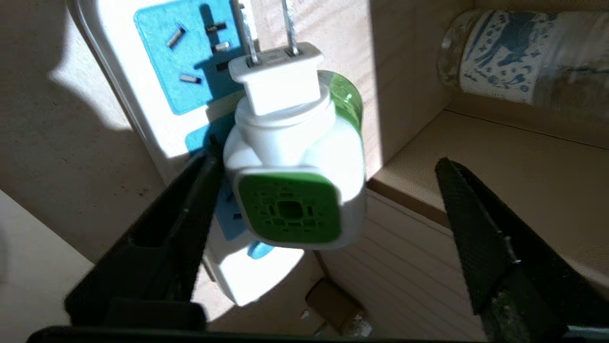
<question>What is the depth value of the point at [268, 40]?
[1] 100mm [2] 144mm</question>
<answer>[2]</answer>
